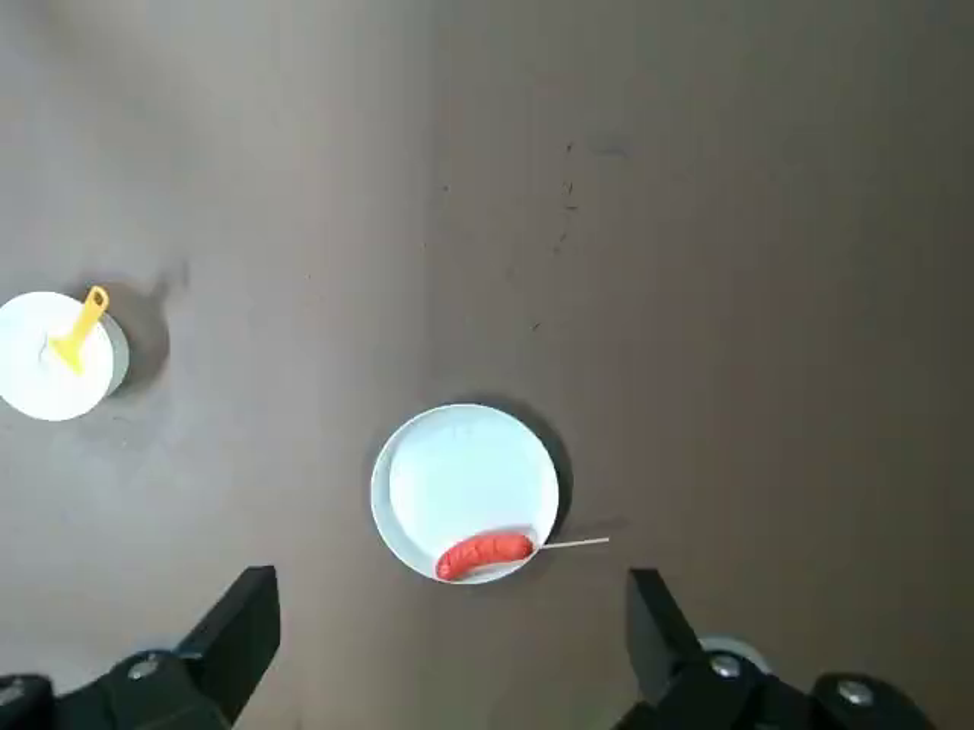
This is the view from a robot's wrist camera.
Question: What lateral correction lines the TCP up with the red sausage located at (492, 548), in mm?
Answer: right 10

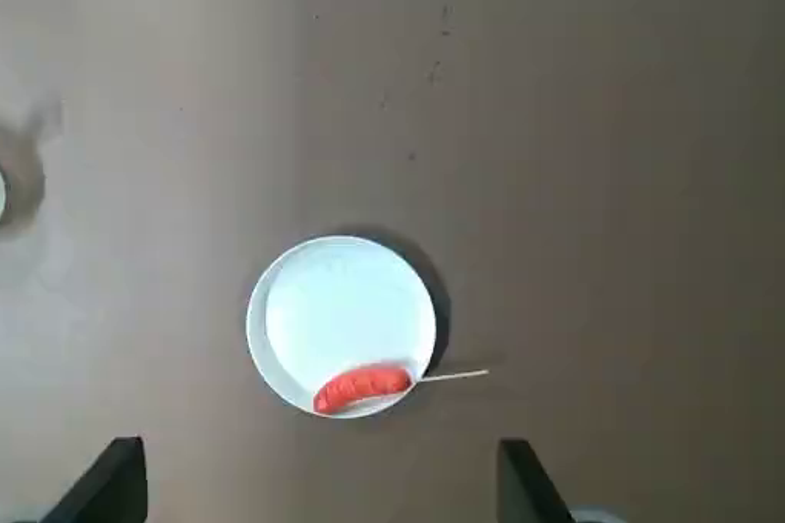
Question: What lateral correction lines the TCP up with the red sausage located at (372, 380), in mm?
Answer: right 21

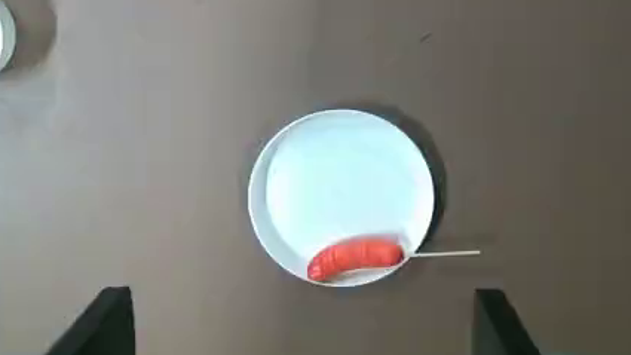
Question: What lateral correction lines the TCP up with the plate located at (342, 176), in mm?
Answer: right 10

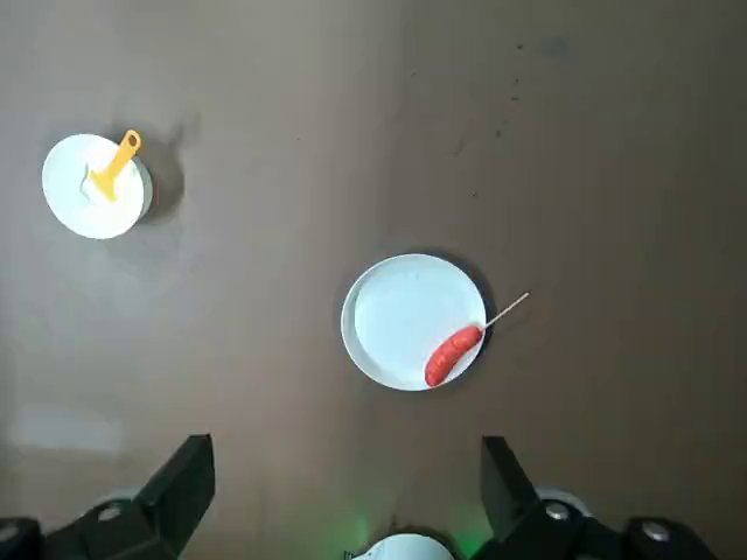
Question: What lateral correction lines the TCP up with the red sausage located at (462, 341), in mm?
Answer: right 118

